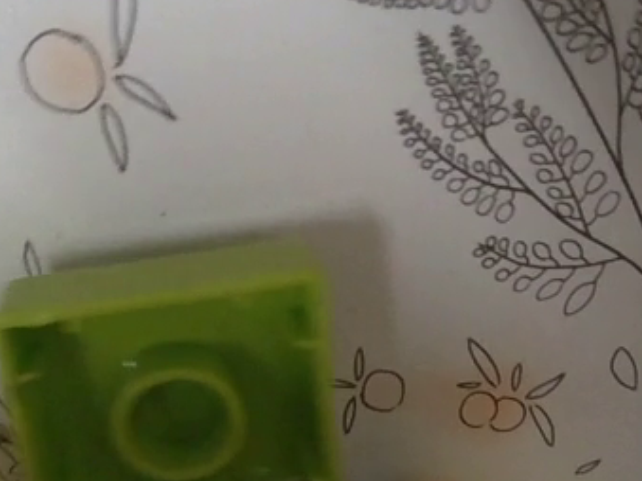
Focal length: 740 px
Camera distance of the long green brick located at <177, 453>? No need to be exact.
The depth is 75 mm.
Judging from the image, how far is pixel <521, 40> from the long green brick located at <177, 453>? No need to be exact.
Close to 56 mm.
What is the Euclidean distance between pixel <158, 207> and pixel <135, 116>? No need to be exact.
The distance is about 10 mm.
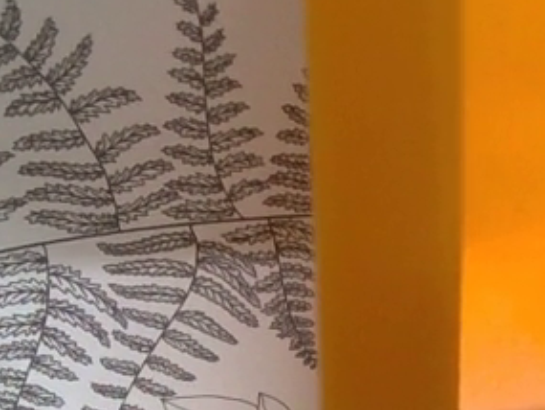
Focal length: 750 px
Camera distance of the orange-yellow bin located at <385, 200>? No need to be exact.
The depth is 53 mm.
Judging from the image, how far is the orange-yellow bin located at <385, 200> from pixel <234, 169>? No need to be exact.
Close to 76 mm.
What is the Euclidean distance between pixel <171, 35> and pixel <217, 192>? No need to be exact.
The distance is about 26 mm.
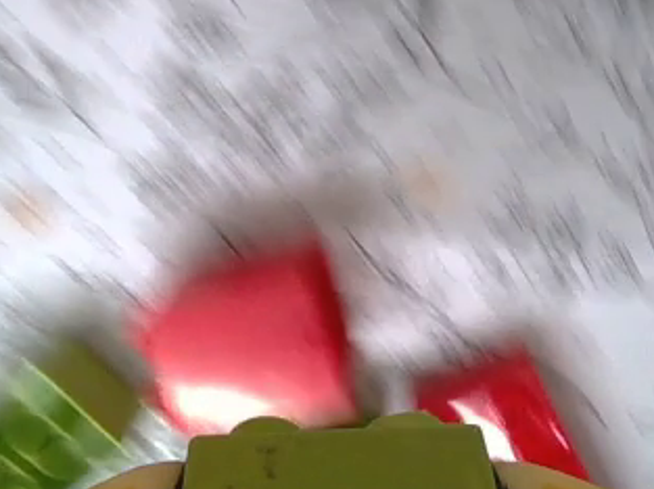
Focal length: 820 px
Camera distance of pixel <489, 299>? No need to be exact.
The depth is 200 mm.
Judging from the image, how far is pixel <521, 128> from pixel <199, 193>? No need to be exact.
Close to 78 mm.
What is the Euclidean distance between pixel <310, 170> and pixel <489, 299>? No need to be exact.
The distance is about 54 mm.
